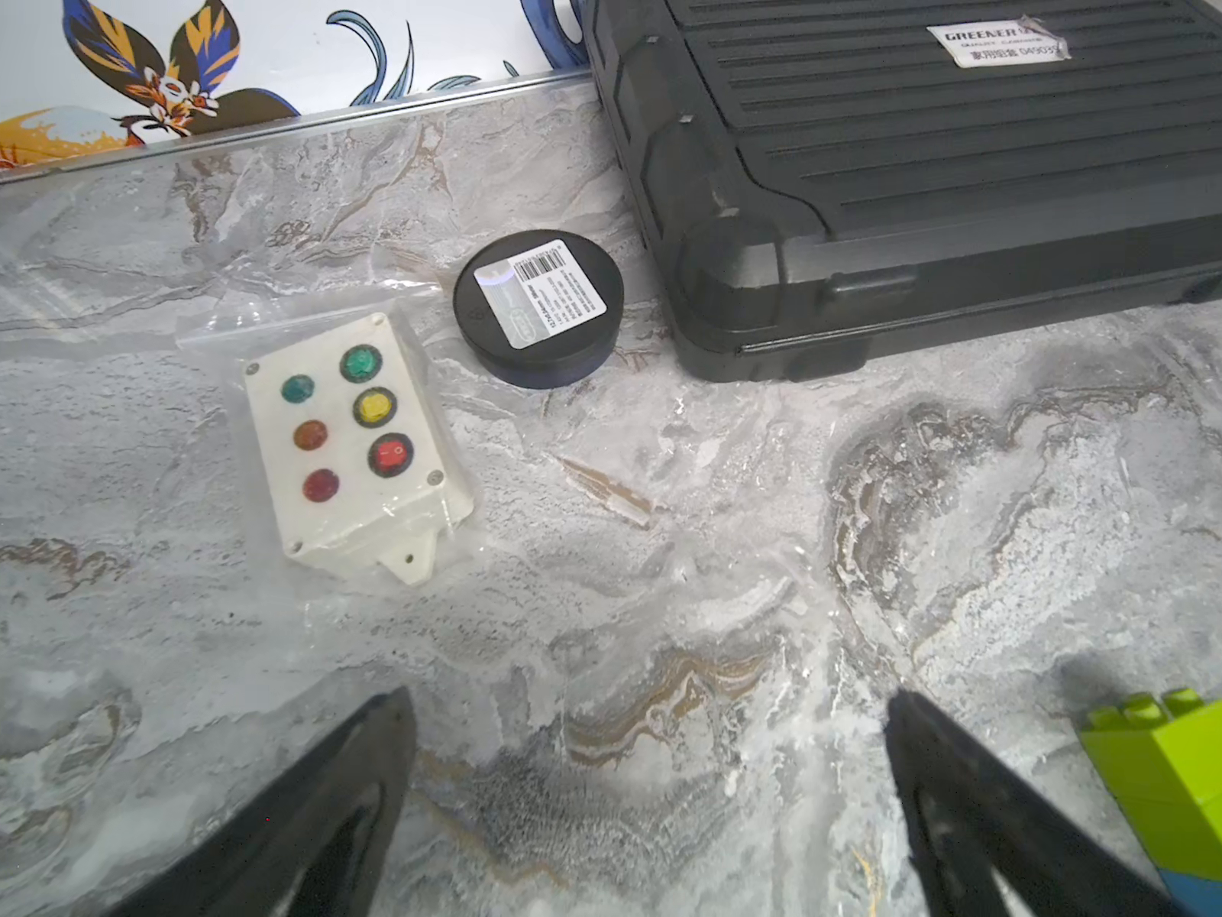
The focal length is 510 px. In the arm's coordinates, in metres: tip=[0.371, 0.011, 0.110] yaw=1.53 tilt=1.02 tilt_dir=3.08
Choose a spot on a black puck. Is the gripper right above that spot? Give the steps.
Black puck: at (561, 358)
Spot straight below the gripper: (640, 745)
Offset right in the image ≈ -0.037 m
Offset up in the image ≈ 0.144 m
Image right, in the arm's axes = (cos(yaw), sin(yaw)) = (cos(1.53), sin(1.53)) = (0.041, 0.999)
Image up, in the arm's axes = (-sin(yaw), cos(yaw)) = (-0.999, 0.041)
Move = offset right · image right + offset up · image up = -0.037 · (0.041, 0.999) + 0.144 · (-0.999, 0.041) = (-0.145, -0.031) m
New position = tip + move = (0.371, 0.011) + (-0.145, -0.031) = (0.226, -0.020) m
Distance to move = √((-0.145)² + (-0.031)²) = 0.148 m
Lined up (within 0.02 m)? 0.148 ≥ 0.02, so no
